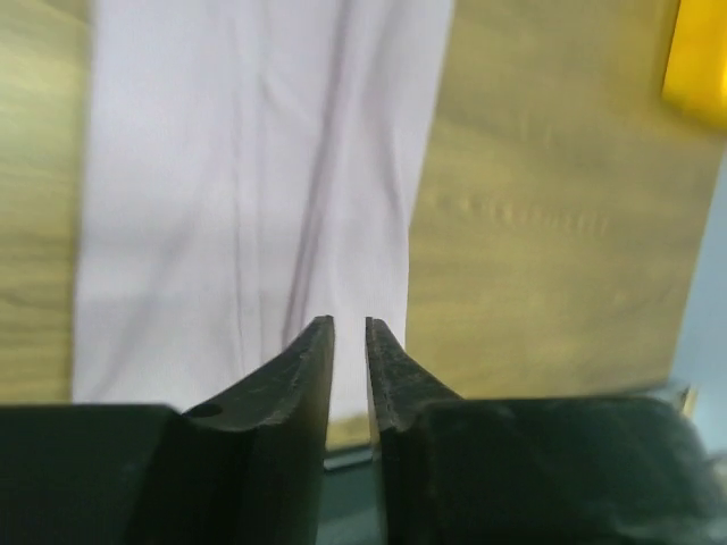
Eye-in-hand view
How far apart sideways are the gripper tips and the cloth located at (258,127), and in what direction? Left: 2 in.
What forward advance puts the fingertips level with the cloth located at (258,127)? 5 in.
